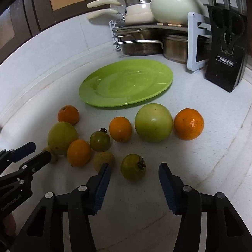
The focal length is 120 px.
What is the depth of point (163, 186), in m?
0.093
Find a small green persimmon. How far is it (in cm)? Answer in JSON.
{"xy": [133, 167], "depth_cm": 12.0}
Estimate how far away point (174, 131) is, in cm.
16.6
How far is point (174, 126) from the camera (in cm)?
15.2
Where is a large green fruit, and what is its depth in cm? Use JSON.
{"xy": [153, 122], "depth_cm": 13.4}
